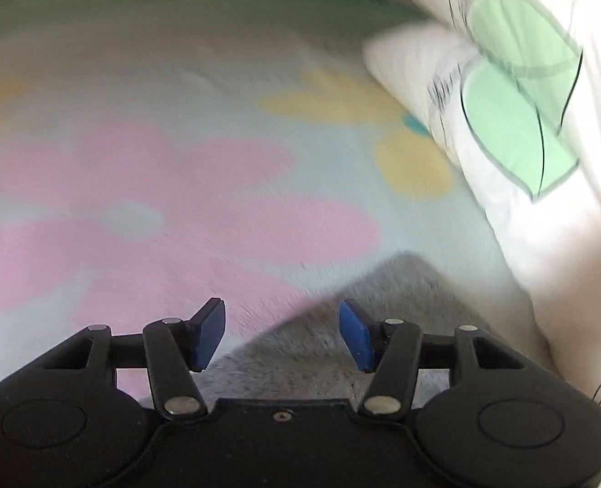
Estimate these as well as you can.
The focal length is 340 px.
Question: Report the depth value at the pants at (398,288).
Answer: 24.8 centimeters

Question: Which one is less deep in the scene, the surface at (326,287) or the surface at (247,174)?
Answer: The surface at (326,287)

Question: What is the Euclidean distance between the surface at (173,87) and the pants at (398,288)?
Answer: 30.8 centimeters

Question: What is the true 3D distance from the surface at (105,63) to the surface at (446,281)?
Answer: 43.5 centimeters

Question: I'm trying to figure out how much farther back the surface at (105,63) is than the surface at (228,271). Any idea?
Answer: 8.8 centimeters

